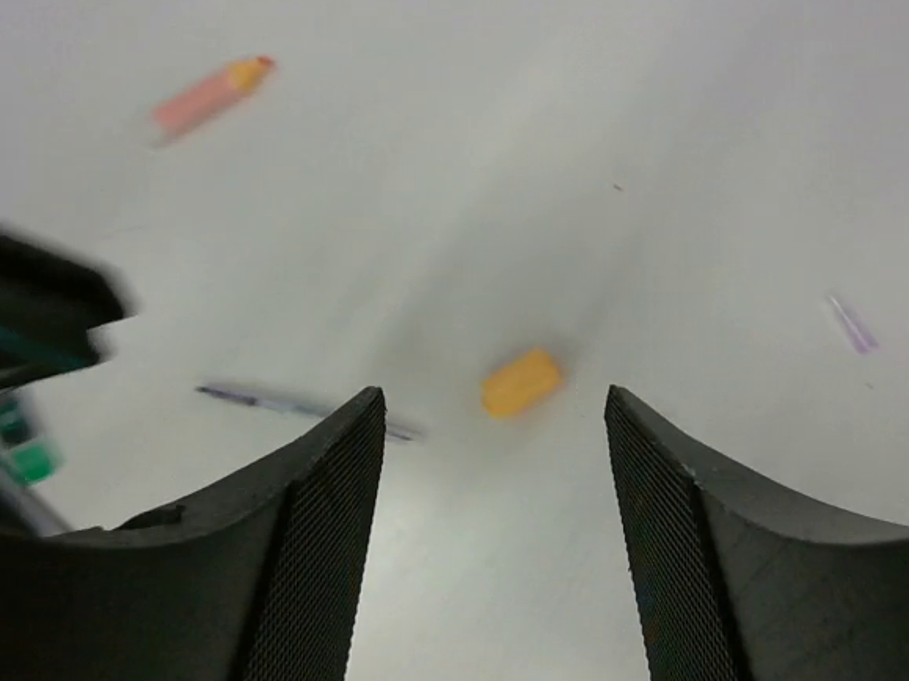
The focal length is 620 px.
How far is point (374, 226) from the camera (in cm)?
37.7
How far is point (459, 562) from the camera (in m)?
0.320
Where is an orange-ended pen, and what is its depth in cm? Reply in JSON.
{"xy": [190, 109], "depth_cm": 41.6}
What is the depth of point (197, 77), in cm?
43.2
